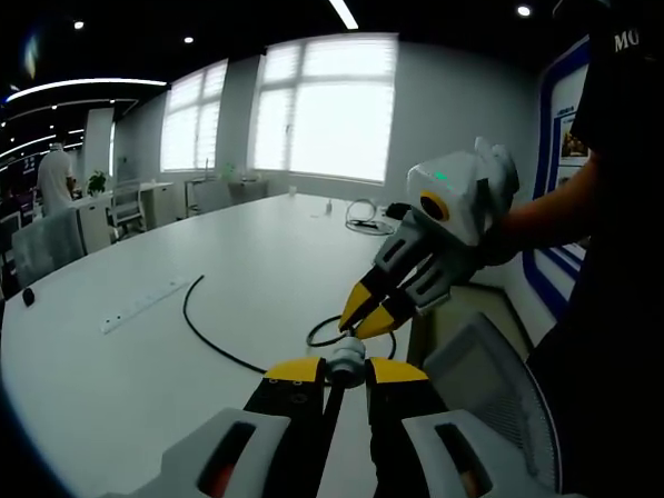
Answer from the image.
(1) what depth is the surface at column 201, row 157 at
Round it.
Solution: roughly 325 centimeters
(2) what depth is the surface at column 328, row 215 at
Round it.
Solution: roughly 146 centimeters
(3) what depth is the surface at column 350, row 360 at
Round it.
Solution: roughly 11 centimeters
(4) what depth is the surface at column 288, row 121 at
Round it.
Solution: roughly 259 centimeters
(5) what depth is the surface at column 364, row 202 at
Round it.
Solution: roughly 206 centimeters
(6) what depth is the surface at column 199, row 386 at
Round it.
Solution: roughly 29 centimeters
